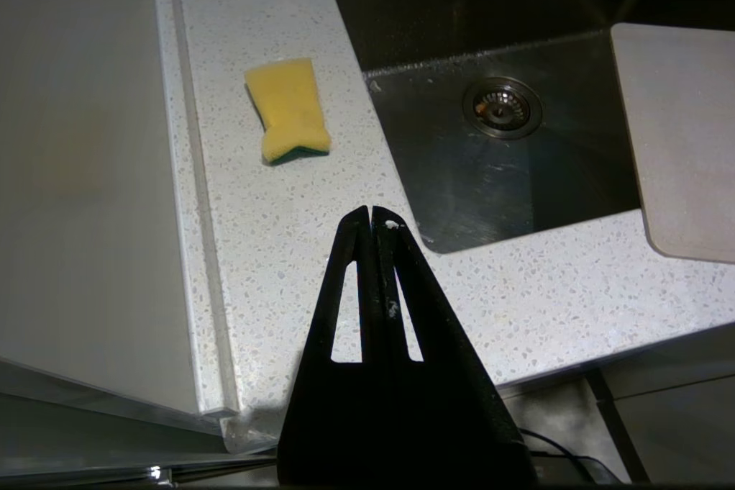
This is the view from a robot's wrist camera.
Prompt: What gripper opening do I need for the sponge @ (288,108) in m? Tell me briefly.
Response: Probably around 0.051m.

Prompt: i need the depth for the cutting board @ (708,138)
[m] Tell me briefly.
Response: Around 0.399m.

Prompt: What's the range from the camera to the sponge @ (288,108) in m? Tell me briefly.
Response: That's 0.387m.

